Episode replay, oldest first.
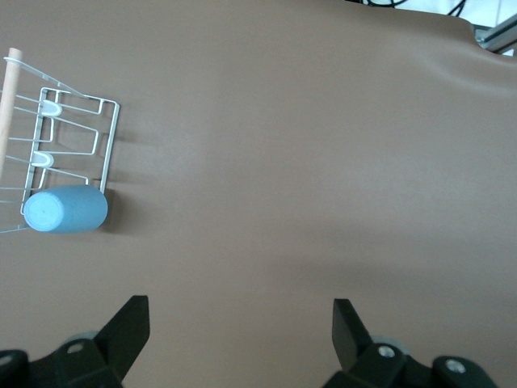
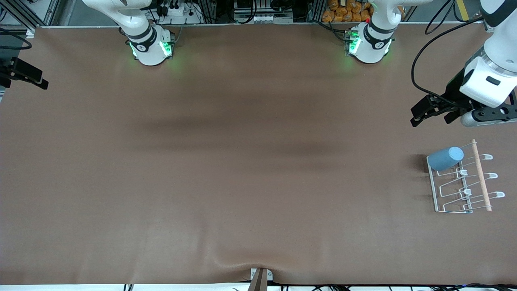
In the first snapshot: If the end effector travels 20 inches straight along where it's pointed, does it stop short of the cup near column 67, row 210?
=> Nope.
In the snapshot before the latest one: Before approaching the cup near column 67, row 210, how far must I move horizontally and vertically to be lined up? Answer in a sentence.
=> For a straight-on approach to the cup near column 67, row 210, shift the end effector 9.8 inches left and 0.9 inches up.
